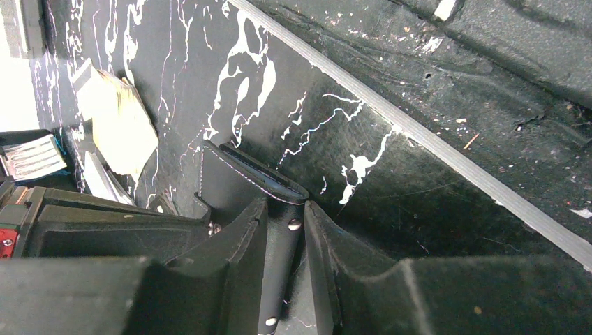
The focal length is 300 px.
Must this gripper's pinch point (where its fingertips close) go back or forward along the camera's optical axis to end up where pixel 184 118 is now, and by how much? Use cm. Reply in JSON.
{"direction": "forward", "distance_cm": 6.5}

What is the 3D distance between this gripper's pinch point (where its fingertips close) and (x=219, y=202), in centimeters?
4.9

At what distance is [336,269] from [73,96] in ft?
1.473

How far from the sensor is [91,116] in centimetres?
35.4

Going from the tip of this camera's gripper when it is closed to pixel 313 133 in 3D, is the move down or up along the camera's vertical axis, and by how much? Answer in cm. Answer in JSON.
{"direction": "up", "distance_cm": 3.5}

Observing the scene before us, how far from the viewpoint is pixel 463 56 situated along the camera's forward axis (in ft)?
0.345

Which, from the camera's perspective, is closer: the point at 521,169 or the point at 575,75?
the point at 575,75

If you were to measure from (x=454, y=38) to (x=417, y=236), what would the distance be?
0.237ft

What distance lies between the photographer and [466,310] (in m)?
0.030

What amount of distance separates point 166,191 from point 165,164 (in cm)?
2.7

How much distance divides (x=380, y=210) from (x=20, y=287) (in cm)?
11.6

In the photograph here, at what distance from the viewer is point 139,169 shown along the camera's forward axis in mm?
290

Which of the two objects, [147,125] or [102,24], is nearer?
[147,125]

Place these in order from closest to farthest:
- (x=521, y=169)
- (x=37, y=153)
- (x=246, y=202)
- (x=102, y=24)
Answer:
(x=521, y=169)
(x=246, y=202)
(x=102, y=24)
(x=37, y=153)

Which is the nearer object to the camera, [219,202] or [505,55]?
[505,55]

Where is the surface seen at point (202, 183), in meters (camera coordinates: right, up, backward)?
(-0.055, -0.008, -0.188)

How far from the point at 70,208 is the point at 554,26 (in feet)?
0.617

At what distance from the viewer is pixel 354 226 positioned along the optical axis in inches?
5.41

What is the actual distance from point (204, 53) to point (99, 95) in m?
0.153

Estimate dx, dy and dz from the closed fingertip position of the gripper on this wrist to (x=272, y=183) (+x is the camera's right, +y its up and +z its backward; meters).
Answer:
(-0.007, 0.011, -0.006)

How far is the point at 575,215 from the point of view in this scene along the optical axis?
97 mm

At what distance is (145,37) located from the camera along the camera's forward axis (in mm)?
224

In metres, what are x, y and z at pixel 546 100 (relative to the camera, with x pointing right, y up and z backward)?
(0.079, 0.022, -0.092)

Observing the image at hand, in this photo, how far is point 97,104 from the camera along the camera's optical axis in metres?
0.281

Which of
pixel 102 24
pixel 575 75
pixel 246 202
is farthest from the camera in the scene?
pixel 102 24

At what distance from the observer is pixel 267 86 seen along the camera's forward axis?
0.152m

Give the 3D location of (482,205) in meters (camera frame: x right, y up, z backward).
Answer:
(0.064, -0.012, -0.099)
